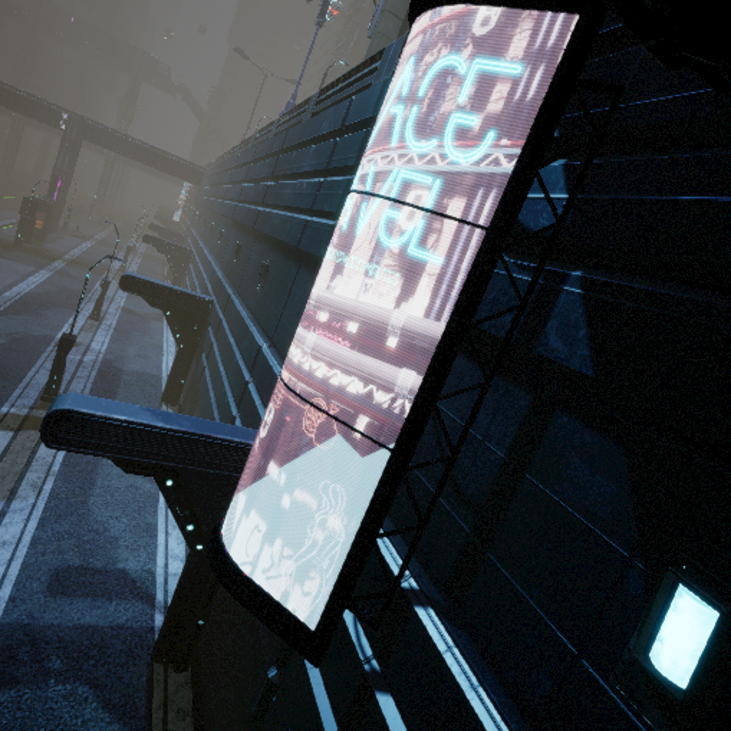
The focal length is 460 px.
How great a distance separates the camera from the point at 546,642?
3463 mm

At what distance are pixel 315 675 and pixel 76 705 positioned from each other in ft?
17.4

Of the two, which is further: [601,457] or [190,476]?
[190,476]

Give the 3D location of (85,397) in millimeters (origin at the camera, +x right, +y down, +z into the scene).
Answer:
(-4502, 487, 7143)

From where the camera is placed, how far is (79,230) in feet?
174

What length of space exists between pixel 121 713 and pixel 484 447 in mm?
8260

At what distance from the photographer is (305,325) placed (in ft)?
30.1

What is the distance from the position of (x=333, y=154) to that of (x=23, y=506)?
1133 centimetres

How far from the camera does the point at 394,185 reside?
19.8 feet

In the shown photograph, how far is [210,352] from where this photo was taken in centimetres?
1624

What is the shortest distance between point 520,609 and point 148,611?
9311mm

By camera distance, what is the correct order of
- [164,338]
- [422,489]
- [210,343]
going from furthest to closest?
[164,338] → [210,343] → [422,489]

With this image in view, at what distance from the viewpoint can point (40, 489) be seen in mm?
11909

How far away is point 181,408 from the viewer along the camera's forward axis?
1962 centimetres

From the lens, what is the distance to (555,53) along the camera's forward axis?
449 centimetres

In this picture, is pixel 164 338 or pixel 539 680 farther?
pixel 164 338

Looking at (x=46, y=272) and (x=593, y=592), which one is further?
(x=46, y=272)

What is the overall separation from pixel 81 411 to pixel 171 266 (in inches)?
1193

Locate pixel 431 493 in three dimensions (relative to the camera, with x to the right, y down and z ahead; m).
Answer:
(0.65, 1.27, 4.82)

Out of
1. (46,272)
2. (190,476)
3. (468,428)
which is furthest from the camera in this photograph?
(46,272)

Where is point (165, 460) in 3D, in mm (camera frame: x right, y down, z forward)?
(-3327, 1542, 7558)

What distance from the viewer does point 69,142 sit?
43.9 meters

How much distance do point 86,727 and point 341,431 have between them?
6.49m
